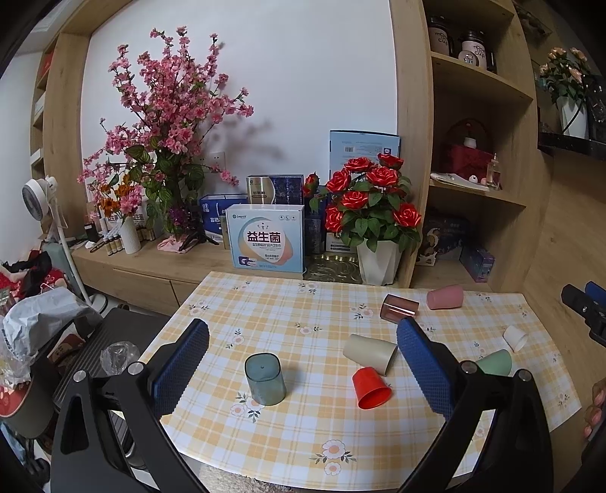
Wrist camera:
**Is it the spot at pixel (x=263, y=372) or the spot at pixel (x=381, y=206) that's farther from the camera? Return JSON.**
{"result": "spot at pixel (x=381, y=206)"}

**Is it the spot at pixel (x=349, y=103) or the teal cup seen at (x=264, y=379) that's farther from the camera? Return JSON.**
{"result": "spot at pixel (x=349, y=103)"}

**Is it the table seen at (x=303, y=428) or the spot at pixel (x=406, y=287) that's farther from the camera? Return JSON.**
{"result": "spot at pixel (x=406, y=287)"}

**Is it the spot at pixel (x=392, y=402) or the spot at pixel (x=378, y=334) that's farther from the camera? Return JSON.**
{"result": "spot at pixel (x=378, y=334)"}

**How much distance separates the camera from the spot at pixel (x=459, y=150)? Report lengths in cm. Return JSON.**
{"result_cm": 66}

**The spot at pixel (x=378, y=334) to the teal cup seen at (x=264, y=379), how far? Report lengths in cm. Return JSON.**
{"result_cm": 32}

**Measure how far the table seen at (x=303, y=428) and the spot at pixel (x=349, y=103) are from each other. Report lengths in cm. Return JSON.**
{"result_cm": 105}

